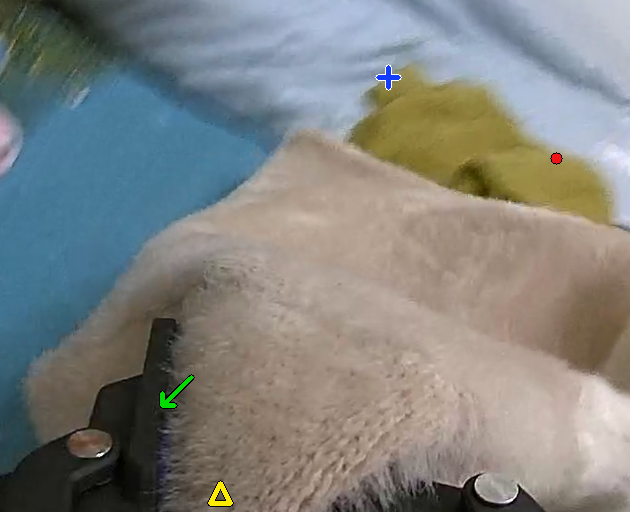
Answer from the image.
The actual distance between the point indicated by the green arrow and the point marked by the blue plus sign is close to 606 millimeters.
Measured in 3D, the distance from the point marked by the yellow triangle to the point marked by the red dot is 547 millimeters.
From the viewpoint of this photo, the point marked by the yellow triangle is 72 millimeters away.
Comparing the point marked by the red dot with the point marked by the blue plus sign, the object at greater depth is the point marked by the blue plus sign.
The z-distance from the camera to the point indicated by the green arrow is 86 millimeters.
